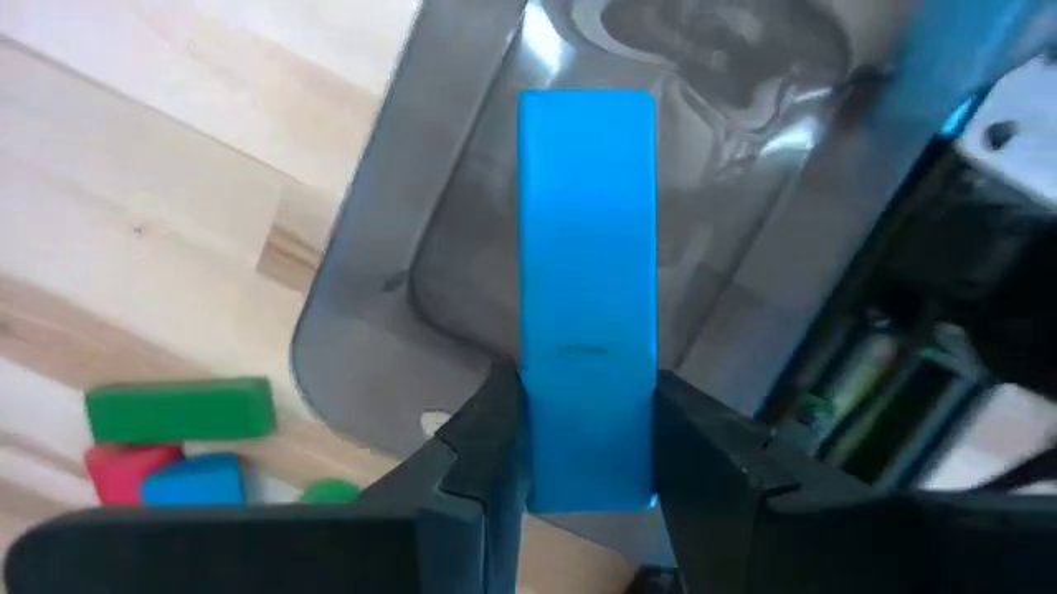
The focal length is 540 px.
- Starting at the green bar block at (218, 410) and applying the offset to the blue bar block at (585, 129) twice, on which side of the blue bar block at (585, 129) do you land, right or left?
[A] right [B] left
- A
- Which way in the image would the green bar block at (218, 410) need to slide to cover the blue bar block at (585, 129), left or right?
[A] right [B] left
- A
- In a nearest-first ordering of the green bar block at (218, 410) and the blue bar block at (585, 129) by distance from the camera, would placing the blue bar block at (585, 129) first be correct or wrong?
[A] correct [B] wrong
- A
- If the blue bar block at (585, 129) and the green bar block at (218, 410) were slid sideways until both sat on one line of sight from the camera, which would block the view of the other, the green bar block at (218, 410) or the blue bar block at (585, 129)?
[A] the green bar block [B] the blue bar block
- B
